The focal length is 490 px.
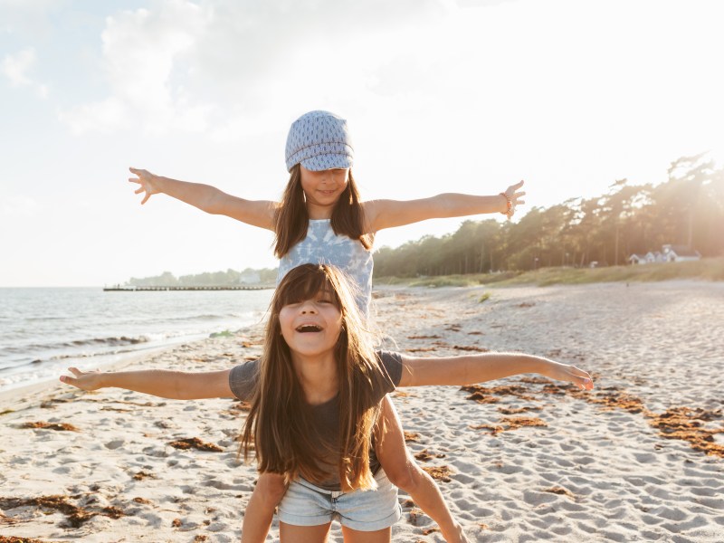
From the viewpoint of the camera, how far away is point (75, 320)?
3002 centimetres

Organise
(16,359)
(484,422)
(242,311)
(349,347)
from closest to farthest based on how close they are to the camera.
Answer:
(349,347)
(484,422)
(16,359)
(242,311)

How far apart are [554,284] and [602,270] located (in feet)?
12.4

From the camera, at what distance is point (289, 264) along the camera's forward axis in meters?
2.52

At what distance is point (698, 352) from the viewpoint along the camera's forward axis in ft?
32.9

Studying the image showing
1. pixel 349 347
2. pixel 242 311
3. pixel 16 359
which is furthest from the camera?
pixel 242 311

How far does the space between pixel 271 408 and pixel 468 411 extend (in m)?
5.01

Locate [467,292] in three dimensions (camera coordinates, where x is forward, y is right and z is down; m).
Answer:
(39.91, 8.56, 1.73)

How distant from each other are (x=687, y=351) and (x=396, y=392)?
6694 millimetres

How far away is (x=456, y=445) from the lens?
5285 mm

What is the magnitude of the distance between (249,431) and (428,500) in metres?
0.99

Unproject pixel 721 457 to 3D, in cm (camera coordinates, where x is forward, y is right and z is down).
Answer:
(468, 342, 177)

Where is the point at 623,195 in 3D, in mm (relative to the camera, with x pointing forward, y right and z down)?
(53438, 28477, -8214)

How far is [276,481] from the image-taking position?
2330mm

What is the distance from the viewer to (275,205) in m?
2.58

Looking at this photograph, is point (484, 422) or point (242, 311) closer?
point (484, 422)

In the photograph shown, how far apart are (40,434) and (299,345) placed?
16.5 feet

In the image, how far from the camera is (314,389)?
2332 mm

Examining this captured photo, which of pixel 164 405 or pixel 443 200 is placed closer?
pixel 443 200

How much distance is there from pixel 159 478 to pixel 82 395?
431 centimetres

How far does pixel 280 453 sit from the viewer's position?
2.19m

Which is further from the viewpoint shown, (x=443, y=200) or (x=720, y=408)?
(x=720, y=408)

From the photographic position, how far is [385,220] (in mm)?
2676
